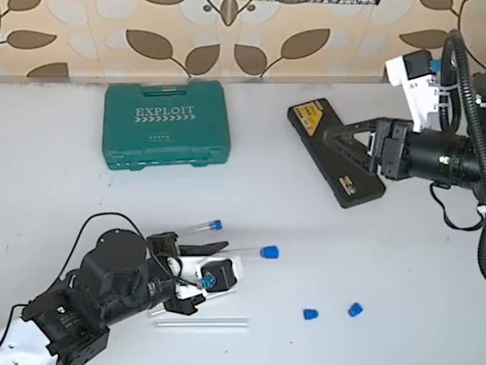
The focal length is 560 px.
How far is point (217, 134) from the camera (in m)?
1.085
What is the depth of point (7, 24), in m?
1.151
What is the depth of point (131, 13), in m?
1.127
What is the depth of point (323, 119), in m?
1.124
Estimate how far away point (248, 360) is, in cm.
87.4
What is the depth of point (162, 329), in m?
0.893
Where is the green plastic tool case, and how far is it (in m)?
(147, 123), 1.089 m
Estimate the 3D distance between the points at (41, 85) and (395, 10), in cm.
76.3
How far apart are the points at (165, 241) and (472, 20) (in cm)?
83.2
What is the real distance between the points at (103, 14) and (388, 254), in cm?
71.4
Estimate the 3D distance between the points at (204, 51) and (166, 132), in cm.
23.1
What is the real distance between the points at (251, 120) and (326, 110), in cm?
15.6
